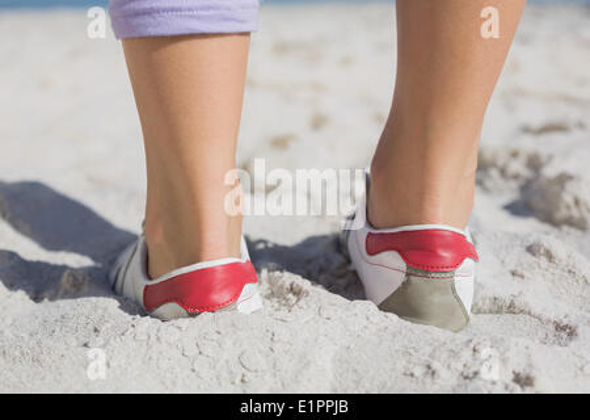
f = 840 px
approx. length of the red heel panel on sneaker @ [202, 288] (cm) = 7.4
the red heel panel on sneaker @ [202, 288] ↔ the white sneaker @ [186, 285] distance (cm) = 1.1
camera-to-shoe heel @ [429, 301] distance (cm) = 54.1
